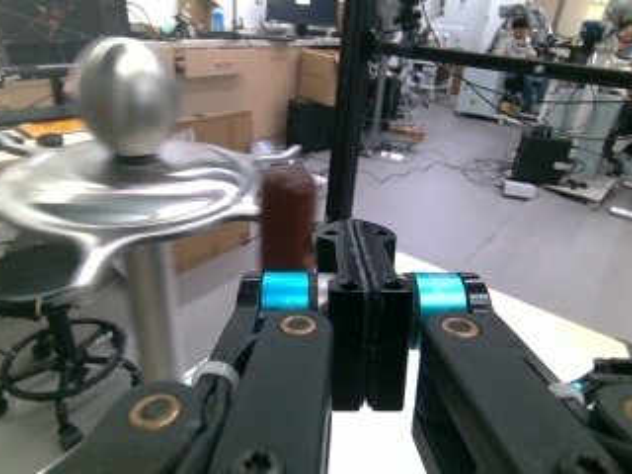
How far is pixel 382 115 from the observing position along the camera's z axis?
3931 millimetres

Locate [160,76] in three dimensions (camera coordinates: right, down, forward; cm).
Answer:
(-4.8, -4.9, 13.1)

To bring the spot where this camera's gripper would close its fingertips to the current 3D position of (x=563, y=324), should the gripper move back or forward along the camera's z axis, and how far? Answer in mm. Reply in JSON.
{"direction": "forward", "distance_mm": 627}

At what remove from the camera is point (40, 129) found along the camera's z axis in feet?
4.847

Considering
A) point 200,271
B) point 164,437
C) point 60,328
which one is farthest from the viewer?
point 200,271

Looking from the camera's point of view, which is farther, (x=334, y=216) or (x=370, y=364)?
(x=334, y=216)

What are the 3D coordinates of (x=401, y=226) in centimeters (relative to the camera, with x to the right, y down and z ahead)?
(49.5, -6.3, 249.3)

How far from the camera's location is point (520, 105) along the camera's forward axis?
16.166 ft

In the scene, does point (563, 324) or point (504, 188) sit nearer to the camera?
point (563, 324)

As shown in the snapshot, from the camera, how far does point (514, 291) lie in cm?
199.1

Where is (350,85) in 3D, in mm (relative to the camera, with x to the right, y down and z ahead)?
(117, -515, 1460)

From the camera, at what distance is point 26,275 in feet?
3.507

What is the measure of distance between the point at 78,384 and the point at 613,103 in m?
3.566

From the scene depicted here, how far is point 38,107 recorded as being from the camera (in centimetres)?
165.9

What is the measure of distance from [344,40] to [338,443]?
50.36 inches

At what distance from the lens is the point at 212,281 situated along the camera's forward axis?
1.875 meters

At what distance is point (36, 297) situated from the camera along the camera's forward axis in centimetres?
100.2

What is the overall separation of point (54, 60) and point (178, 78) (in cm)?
115.4

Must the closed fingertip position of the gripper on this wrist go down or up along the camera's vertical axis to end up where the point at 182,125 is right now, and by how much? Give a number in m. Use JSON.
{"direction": "up", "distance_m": 0.433}

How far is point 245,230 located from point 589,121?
2589 mm

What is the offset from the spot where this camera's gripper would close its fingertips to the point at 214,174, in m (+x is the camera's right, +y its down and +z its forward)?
(-0.042, -0.028, 0.031)

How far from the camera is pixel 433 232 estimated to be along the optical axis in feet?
8.103

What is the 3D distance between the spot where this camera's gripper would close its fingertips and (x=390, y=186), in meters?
2.986

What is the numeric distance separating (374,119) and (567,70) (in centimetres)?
272.8

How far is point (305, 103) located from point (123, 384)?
2.538 meters

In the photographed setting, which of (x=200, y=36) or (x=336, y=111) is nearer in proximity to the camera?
(x=336, y=111)

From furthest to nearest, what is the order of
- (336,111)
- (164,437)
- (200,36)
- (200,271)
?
(200,36) → (200,271) → (336,111) → (164,437)
